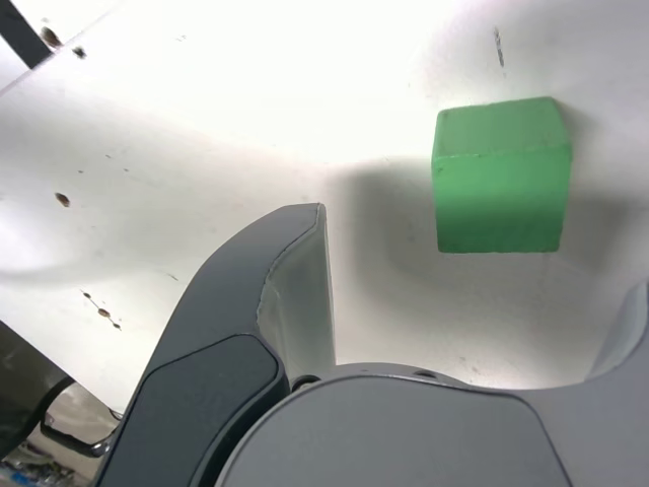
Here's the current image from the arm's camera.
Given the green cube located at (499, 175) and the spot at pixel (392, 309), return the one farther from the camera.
the spot at pixel (392, 309)
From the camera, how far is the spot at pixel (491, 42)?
135 millimeters
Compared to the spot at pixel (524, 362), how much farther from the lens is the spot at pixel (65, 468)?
3724 millimeters
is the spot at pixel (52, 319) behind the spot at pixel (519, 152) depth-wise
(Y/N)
Y
